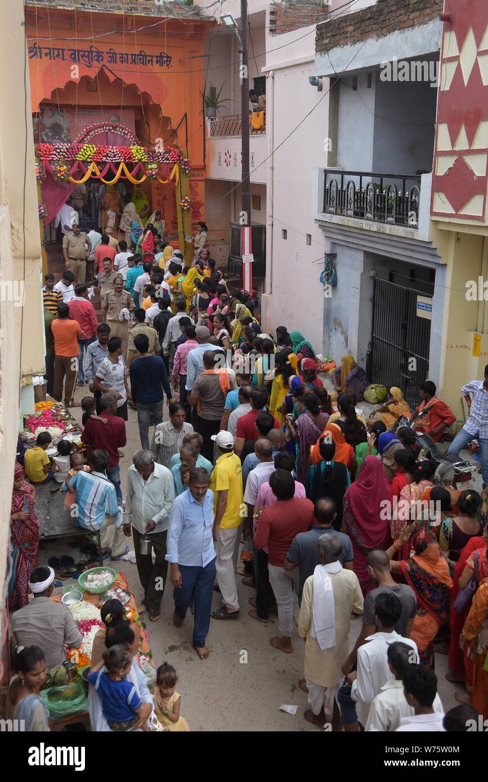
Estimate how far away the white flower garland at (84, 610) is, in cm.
551.6
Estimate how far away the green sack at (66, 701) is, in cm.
475.4
